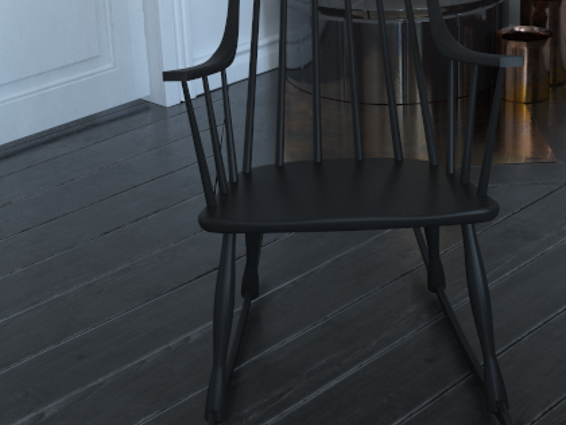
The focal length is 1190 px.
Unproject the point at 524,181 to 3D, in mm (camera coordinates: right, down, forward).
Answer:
(627, -82, 3096)

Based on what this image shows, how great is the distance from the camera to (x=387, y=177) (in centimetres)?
228

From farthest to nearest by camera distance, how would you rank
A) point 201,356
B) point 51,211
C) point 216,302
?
point 51,211 → point 201,356 → point 216,302

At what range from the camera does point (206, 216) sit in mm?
2041

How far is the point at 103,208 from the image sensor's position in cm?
306

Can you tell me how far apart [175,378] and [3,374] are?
1.13 ft

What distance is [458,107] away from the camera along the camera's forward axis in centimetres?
363

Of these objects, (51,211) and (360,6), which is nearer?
(51,211)

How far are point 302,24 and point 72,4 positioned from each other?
73 cm

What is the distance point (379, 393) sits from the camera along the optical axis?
2.25 metres

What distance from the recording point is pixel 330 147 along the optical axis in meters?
3.37

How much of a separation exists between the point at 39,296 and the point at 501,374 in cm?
102

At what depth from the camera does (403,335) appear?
2429mm

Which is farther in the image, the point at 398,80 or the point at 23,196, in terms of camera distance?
the point at 398,80

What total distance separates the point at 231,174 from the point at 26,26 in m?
1.36

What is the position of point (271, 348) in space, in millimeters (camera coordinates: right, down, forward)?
(-23, 268, 2407)

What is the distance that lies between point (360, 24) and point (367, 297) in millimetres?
1263

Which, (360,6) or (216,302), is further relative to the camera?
(360,6)

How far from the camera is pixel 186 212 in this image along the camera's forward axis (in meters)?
3.01

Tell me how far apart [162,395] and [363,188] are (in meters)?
0.54

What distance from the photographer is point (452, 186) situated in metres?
2.17

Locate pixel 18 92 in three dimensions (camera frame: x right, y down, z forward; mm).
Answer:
(-774, -350, 3440)

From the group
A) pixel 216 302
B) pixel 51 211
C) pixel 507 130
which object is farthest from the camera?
pixel 507 130
